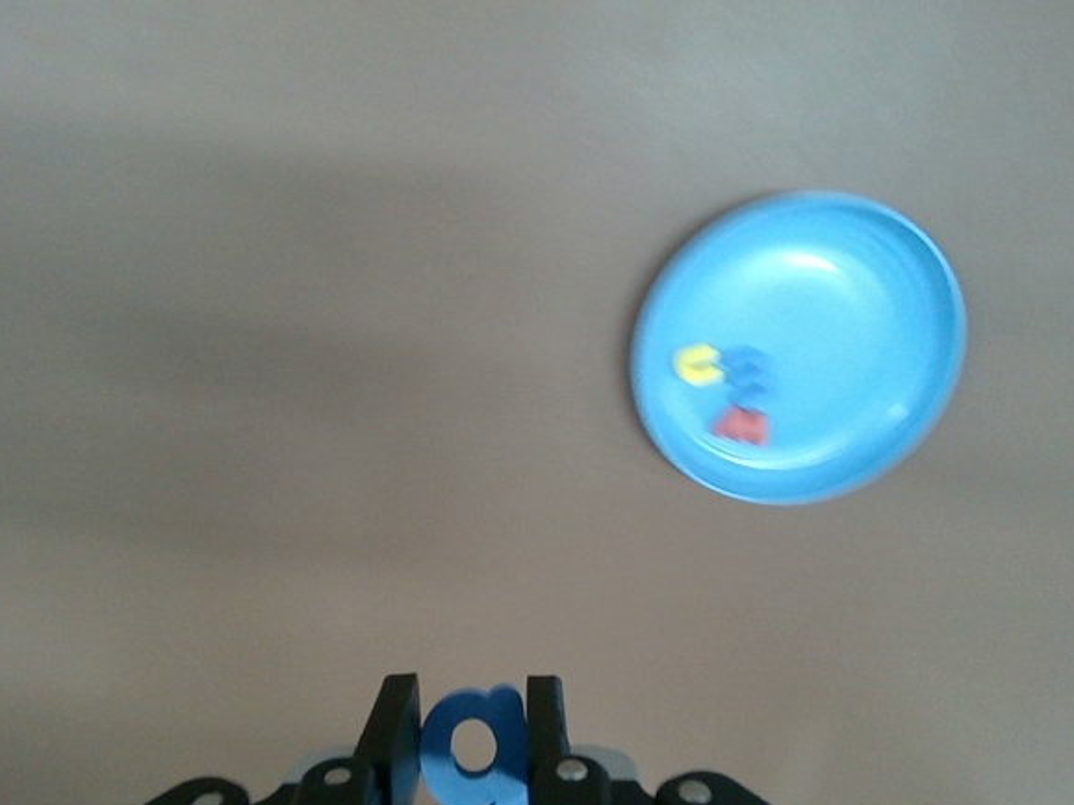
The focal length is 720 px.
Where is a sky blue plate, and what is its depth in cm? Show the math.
Location: (798, 351)
Endpoints: (646, 424), (950, 272)
Apparent size = sqrt((950 - 646)**2 + (424 - 272)**2) = 340 px
Real size ~ 19.7 cm
Distance = focal length * real size / apparent size = 720 * 19.7 / 340 = 41.7 cm
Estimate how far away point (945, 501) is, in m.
0.500
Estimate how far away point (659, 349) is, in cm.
44.9
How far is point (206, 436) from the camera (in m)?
0.494
